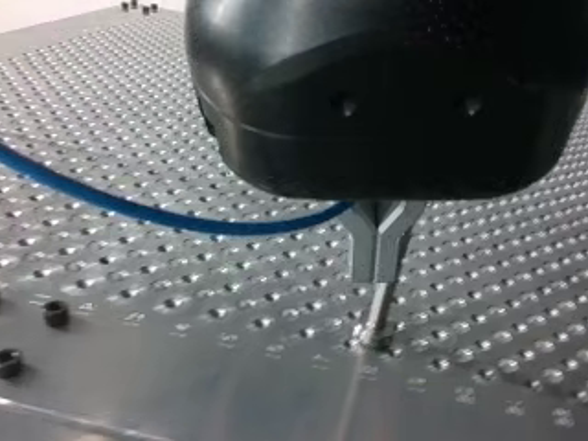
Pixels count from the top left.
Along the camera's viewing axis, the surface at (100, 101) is 45.3 centimetres out.
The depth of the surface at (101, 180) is 33.9 centimetres.
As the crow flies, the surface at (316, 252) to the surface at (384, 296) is 7.4 centimetres.
